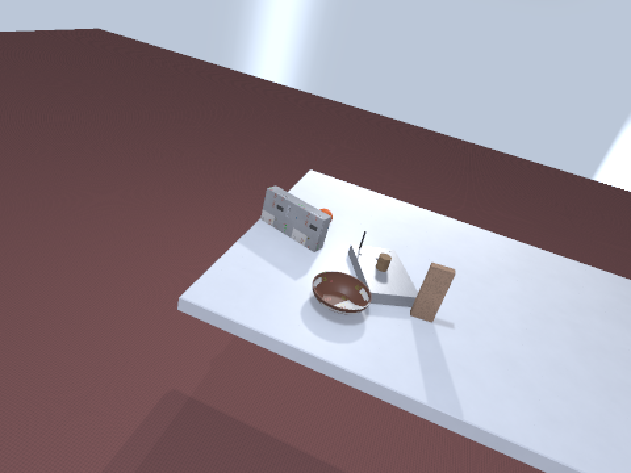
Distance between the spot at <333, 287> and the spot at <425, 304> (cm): 16.8 centimeters
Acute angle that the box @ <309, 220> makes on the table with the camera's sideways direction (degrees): 37°
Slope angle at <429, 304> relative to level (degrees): 90°
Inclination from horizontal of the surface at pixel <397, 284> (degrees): 0°
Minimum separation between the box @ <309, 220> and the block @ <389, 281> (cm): 5.7 centimeters
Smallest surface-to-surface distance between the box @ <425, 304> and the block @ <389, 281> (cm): 1.1 centimeters
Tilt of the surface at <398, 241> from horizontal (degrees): 0°
